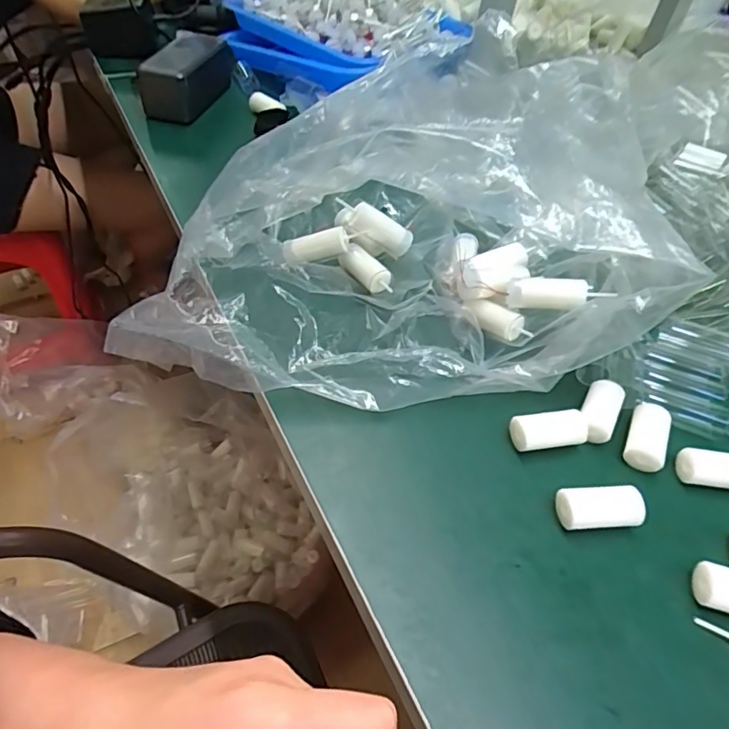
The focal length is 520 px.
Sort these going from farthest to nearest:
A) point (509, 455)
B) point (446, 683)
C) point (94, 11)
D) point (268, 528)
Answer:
point (268, 528), point (94, 11), point (509, 455), point (446, 683)

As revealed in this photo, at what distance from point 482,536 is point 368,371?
113mm

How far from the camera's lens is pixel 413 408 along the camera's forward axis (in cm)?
32.5

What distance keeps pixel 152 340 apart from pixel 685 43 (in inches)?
27.91

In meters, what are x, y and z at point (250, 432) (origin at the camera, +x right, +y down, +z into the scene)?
(-0.162, 0.096, 0.733)

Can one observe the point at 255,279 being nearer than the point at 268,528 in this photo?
Yes

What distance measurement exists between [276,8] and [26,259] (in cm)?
68.9

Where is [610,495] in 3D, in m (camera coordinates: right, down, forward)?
(0.131, 0.070, 0.280)

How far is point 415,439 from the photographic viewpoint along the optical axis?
0.311 meters

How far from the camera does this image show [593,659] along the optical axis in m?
0.239

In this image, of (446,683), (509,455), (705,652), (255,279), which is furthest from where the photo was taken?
(255,279)

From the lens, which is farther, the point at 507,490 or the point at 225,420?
the point at 225,420

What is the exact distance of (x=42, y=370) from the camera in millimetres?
966

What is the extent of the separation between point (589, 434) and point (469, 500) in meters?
0.088

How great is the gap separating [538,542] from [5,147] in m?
0.981

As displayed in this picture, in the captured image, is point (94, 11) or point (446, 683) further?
point (94, 11)

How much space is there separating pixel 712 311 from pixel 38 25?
0.895 metres

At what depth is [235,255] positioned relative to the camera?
1.242ft

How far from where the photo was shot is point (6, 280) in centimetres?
136.9

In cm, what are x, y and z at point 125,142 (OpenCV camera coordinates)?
(-50.8, -47.1, 109.7)

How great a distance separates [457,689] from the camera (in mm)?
223

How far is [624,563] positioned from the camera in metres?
0.273

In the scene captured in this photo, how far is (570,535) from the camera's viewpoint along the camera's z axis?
0.922 feet
